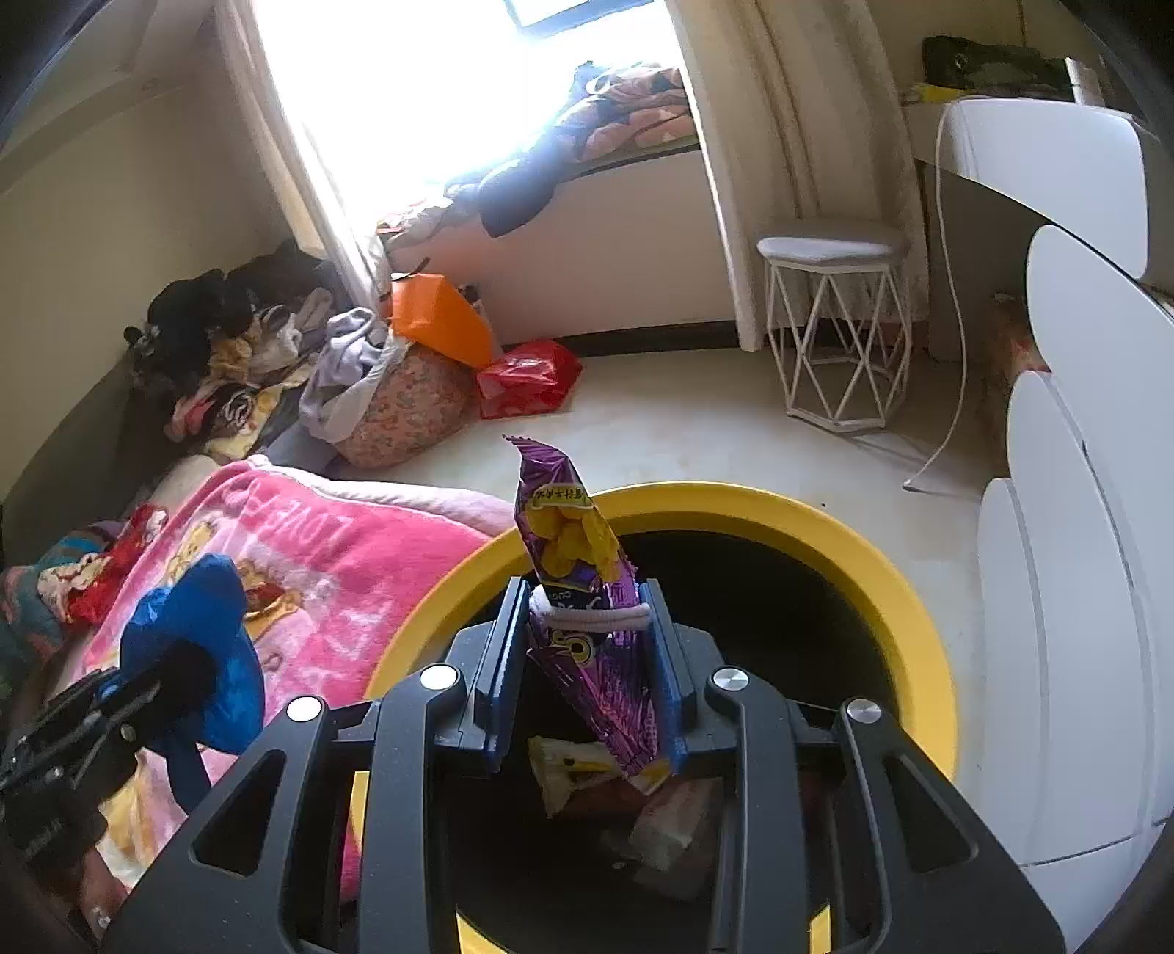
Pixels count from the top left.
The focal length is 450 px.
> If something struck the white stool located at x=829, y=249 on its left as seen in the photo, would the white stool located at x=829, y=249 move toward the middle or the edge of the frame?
The edge
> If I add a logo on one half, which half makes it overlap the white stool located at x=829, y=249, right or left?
Right
